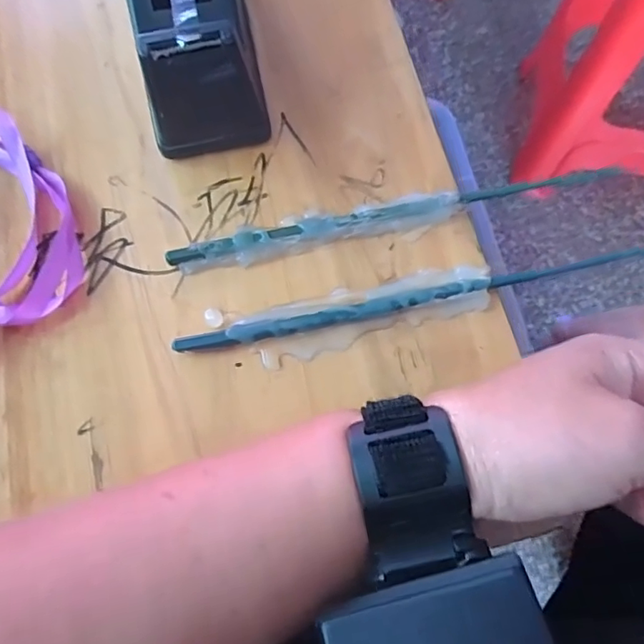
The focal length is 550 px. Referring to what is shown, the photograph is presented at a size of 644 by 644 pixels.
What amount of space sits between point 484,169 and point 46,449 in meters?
1.061

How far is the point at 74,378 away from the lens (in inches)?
10.33

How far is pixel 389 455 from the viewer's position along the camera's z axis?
0.178 m

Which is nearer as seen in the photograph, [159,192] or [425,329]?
[425,329]

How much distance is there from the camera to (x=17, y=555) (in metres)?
0.172

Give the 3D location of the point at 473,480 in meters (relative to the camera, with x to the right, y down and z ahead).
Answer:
(0.049, 0.052, 0.177)

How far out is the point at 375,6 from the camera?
1.096 ft

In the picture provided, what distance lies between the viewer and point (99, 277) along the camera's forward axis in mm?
280

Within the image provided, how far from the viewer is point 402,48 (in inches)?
12.71

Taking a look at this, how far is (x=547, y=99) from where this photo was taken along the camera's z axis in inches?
40.66

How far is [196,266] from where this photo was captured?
274 millimetres

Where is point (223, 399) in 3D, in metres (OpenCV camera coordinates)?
(-0.046, 0.036, 0.257)

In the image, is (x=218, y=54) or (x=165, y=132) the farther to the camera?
(x=165, y=132)

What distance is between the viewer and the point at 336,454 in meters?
0.185

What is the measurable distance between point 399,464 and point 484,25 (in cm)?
136.2

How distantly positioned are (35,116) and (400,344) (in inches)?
9.57

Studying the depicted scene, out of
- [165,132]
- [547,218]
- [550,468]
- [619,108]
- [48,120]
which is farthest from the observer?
[619,108]

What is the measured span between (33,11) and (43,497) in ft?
0.948

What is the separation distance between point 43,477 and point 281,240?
0.157m

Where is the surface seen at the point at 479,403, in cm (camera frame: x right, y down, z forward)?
(5.4, 2.8, 18.6)

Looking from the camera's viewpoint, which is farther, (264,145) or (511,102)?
(511,102)

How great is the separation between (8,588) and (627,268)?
110.3 cm

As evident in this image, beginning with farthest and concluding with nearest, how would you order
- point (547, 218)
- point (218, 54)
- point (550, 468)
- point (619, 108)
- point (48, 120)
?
point (619, 108)
point (547, 218)
point (48, 120)
point (218, 54)
point (550, 468)
